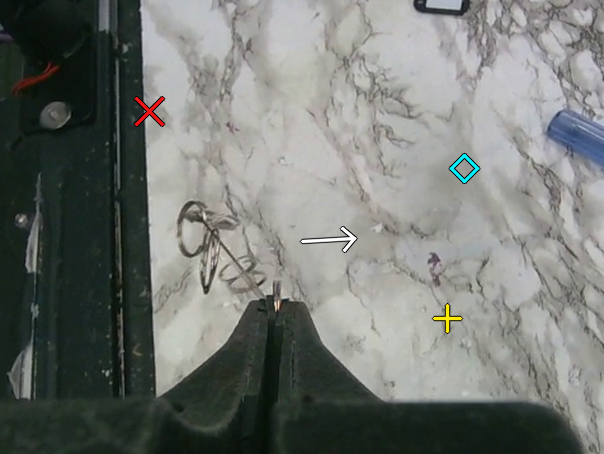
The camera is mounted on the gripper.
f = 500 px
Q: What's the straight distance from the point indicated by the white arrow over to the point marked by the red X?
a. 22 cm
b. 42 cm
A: a
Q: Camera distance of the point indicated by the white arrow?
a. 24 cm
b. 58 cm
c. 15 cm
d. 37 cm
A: d
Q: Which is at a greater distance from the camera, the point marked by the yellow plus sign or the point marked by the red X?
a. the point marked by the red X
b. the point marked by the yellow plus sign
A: a
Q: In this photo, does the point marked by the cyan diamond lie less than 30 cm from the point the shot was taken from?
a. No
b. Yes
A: a
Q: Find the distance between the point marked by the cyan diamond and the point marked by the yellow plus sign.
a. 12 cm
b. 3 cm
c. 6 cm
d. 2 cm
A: a
